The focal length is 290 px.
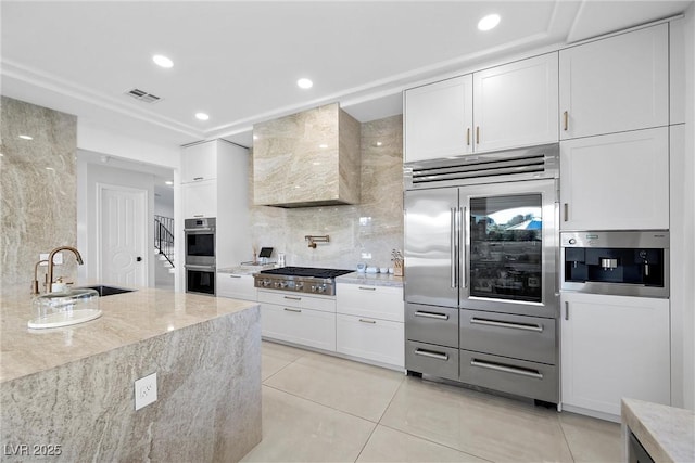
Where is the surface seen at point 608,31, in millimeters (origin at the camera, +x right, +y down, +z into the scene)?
(1791, -1371, 1961)

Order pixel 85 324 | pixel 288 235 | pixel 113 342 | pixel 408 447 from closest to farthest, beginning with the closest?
1. pixel 113 342
2. pixel 85 324
3. pixel 408 447
4. pixel 288 235

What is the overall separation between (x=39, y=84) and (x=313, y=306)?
3272 mm

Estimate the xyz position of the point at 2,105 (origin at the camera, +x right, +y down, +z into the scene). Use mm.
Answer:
(-3347, -1223, 2775)

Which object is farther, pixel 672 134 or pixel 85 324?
pixel 672 134

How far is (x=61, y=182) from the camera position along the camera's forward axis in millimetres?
3195

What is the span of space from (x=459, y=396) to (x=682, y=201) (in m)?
2.00

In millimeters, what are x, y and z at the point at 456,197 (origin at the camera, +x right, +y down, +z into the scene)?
(919, -284, 2408)

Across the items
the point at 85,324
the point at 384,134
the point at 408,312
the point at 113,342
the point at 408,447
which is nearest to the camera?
the point at 113,342

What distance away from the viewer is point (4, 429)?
0.82m

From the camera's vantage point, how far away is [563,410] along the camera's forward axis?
2115mm

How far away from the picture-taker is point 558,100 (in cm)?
210

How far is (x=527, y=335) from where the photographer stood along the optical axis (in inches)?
85.0

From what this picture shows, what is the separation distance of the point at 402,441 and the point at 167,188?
8.10 m

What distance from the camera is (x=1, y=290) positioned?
2764mm

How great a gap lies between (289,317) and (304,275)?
54cm

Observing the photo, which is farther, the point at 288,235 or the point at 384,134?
the point at 288,235

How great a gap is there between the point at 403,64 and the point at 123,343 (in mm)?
2645

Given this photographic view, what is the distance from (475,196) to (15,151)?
4.44 metres

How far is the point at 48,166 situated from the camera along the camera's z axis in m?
3.10

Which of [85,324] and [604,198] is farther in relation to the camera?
[604,198]

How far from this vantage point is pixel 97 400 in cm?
104

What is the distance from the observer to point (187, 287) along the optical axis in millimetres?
4270
